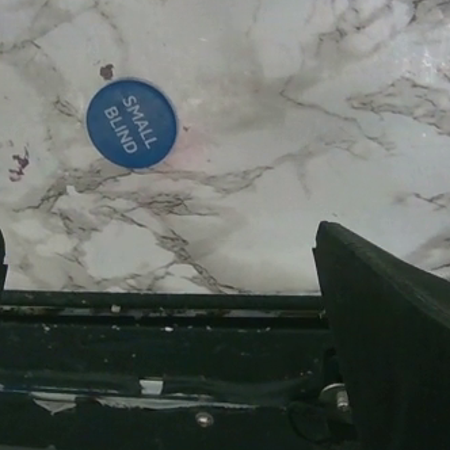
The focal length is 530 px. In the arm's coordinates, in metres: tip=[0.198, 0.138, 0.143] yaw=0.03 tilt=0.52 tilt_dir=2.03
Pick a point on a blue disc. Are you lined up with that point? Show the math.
Blue disc: pixel (130, 124)
Going straight down, the gripper lands at: (231, 105)
Offset right in the image ≈ -0.052 m
Offset up in the image ≈ -0.011 m
Image right, in the arm's axes = (cos(yaw), sin(yaw)) = (cos(0.03), sin(0.03)) = (1.000, 0.030)
Image up, in the arm's axes = (-sin(yaw), cos(yaw)) = (-0.030, 1.000)
Move = offset right * image right + offset up * image up = -0.052 * (1.000, 0.030) + (-0.011) * (-0.030, 1.000) = (-0.052, -0.013) m
Target = tip + move = (0.198, 0.138) + (-0.052, -0.013) = (0.146, 0.125) m
Distance to move = sqrt((-0.052)^2 + (-0.013)^2) = 0.054 m
Lined up (within 0.02 m)? 0.054 >= 0.02, so no
